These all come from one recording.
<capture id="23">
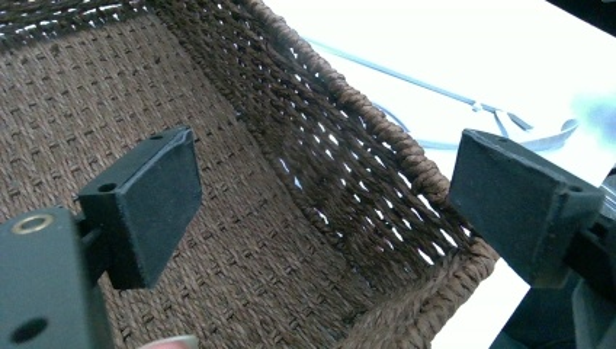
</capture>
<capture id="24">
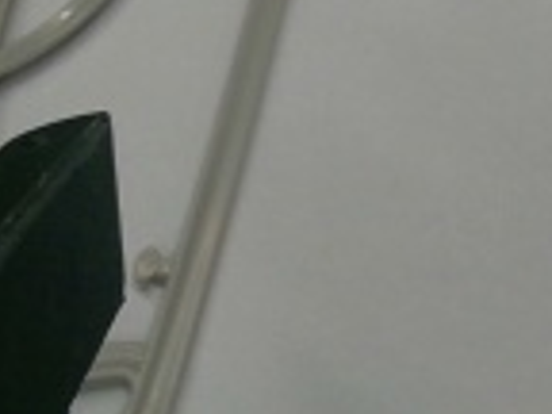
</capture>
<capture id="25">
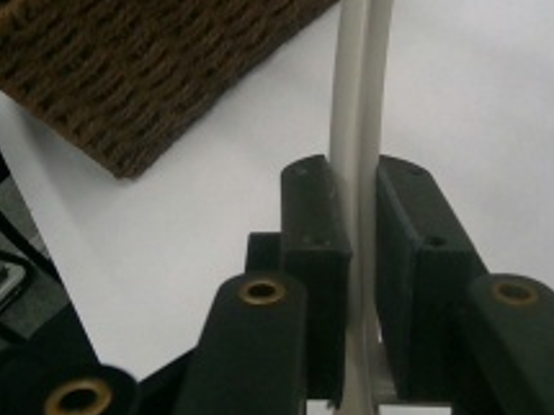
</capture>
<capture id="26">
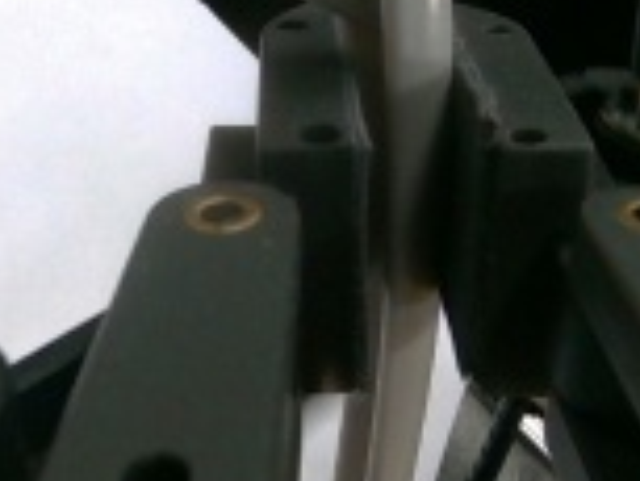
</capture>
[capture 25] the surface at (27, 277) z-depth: 141.0 cm.
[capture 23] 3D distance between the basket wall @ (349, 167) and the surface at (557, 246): 11.0 cm.
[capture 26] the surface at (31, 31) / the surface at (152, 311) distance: 37.3 cm.
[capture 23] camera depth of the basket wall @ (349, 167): 17.1 cm.
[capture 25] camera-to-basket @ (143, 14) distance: 28.1 cm.
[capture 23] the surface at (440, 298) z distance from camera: 10.2 cm.
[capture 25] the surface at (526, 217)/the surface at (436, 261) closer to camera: The surface at (436, 261).
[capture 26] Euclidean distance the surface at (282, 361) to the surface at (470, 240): 3.3 cm.
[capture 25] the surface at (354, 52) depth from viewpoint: 8.1 cm.
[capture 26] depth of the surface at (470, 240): 9.0 cm.
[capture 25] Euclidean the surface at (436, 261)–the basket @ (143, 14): 24.9 cm.
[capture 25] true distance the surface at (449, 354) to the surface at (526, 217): 16.7 cm.
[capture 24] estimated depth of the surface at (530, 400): 19.5 cm.
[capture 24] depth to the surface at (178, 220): 23.7 cm.
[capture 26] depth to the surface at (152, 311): 6.9 cm.
